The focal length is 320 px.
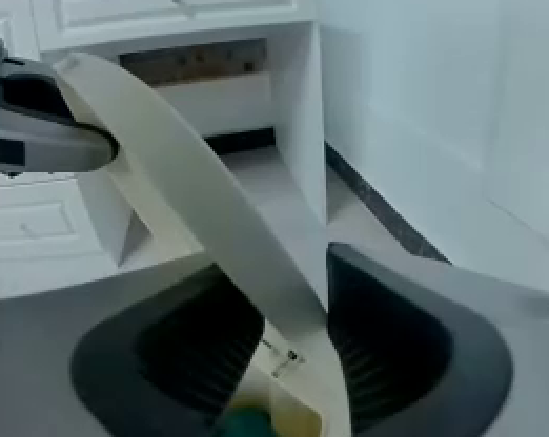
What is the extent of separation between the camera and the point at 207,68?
117.4 centimetres

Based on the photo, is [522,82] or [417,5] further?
[417,5]

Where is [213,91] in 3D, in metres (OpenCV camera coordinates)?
(-0.260, -0.504, 1.218)

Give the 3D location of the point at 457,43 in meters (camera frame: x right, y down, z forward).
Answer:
(0.319, -0.280, 0.430)

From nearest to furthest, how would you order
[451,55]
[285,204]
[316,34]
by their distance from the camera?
1. [451,55]
2. [316,34]
3. [285,204]

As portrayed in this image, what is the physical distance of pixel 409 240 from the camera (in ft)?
2.64

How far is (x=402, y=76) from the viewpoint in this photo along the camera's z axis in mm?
616

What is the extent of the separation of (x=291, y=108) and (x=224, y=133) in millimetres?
463

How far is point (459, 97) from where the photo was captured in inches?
18.87

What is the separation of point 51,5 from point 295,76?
0.63m

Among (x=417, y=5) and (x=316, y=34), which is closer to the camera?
(x=417, y=5)

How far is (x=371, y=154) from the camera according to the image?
0.87 meters

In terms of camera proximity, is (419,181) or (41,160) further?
(419,181)

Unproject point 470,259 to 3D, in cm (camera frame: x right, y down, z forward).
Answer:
(37.9, 10.4, 59.3)

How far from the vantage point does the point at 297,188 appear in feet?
3.72

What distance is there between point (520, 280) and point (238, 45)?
1.20m

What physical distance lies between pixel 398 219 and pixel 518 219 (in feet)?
1.27

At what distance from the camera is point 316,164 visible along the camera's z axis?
0.85 metres

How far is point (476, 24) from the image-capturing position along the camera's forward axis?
0.37 metres

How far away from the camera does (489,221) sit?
0.51 meters

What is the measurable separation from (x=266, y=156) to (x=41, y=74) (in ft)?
3.82

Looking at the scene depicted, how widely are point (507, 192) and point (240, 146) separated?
1.12 m

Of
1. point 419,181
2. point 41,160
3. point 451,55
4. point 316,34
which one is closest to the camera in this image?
point 41,160
